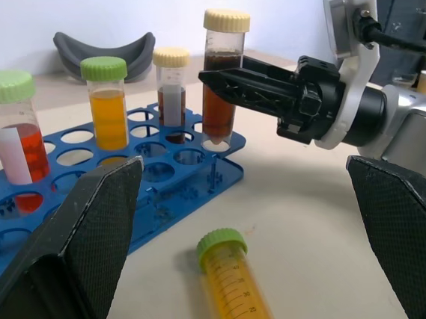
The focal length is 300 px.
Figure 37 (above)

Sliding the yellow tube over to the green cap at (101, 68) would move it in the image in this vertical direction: up.
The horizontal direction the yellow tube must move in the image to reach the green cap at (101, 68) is left.
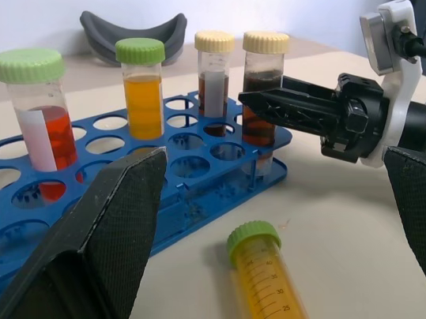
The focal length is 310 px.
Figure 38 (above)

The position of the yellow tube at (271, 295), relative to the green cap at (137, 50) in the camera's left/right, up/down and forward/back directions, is 9.1 cm to the right, 14.6 cm down and 5.3 cm back.
